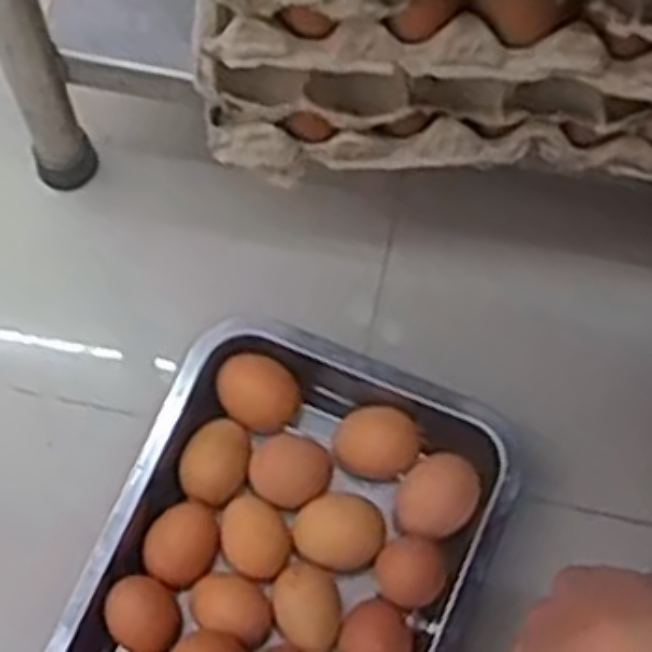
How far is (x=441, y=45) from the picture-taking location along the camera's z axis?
546mm

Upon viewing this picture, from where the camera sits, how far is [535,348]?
0.745m

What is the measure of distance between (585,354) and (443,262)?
0.349 feet

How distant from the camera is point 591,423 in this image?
2.415 ft

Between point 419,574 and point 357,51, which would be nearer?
point 357,51

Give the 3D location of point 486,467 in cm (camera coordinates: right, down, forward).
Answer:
(9.5, 8.5, 69.2)

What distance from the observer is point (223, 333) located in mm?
698

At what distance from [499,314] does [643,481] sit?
0.135 m

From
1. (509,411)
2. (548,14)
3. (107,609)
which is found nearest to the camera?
(548,14)

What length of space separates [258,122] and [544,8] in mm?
159

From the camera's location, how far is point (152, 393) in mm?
742

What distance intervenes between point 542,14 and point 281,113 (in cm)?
14.0

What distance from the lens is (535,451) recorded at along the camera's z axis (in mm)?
732

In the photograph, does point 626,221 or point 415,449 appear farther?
point 626,221

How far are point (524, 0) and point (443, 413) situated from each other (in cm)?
26.0

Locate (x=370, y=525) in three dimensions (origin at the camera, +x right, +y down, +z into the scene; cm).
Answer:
(2.6, 11.8, 68.1)

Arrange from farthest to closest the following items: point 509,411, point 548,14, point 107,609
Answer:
point 509,411 → point 107,609 → point 548,14

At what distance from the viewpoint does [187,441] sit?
695 mm

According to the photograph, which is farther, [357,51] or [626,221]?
[626,221]

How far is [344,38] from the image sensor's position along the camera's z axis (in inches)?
21.44

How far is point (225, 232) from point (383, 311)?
12.2 centimetres

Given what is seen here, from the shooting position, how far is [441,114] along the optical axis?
23.69 inches

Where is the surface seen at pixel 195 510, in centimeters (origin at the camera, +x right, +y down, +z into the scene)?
(-7.8, 11.1, 68.5)
